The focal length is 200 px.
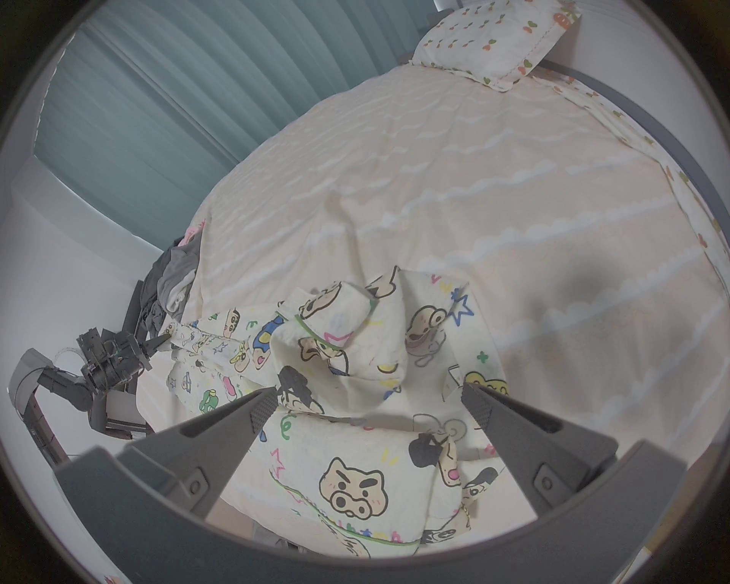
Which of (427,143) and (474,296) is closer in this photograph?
(474,296)

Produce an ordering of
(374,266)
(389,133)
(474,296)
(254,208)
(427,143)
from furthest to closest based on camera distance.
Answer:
(254,208)
(389,133)
(427,143)
(374,266)
(474,296)

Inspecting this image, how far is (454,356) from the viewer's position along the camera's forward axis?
138 millimetres

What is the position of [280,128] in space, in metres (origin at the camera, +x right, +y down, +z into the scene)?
(-0.590, -1.149, 1.060)

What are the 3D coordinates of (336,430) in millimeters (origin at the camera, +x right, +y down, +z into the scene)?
(-20, 99, 123)

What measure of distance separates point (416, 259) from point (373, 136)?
1.006 ft

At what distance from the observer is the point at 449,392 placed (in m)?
0.130

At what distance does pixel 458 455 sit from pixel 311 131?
83.4 centimetres

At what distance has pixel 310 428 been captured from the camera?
5.12 inches

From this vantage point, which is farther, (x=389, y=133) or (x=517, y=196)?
(x=389, y=133)

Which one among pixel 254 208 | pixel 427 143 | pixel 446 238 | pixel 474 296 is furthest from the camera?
pixel 254 208

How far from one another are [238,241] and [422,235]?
407 millimetres

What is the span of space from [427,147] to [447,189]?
0.333 feet

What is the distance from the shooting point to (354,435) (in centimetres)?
11.7

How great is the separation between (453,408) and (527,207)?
0.193 metres

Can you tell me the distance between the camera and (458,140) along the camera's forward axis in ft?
0.701

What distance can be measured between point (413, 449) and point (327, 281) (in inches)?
6.92

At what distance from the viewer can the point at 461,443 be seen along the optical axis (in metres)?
0.111

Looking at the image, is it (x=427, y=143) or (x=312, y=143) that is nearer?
(x=427, y=143)

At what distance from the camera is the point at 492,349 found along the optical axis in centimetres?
12.7

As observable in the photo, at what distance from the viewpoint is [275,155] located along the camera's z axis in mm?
606

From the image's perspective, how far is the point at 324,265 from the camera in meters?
0.226

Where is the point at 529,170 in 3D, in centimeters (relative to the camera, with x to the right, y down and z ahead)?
(18.6, -13.7, 15.7)
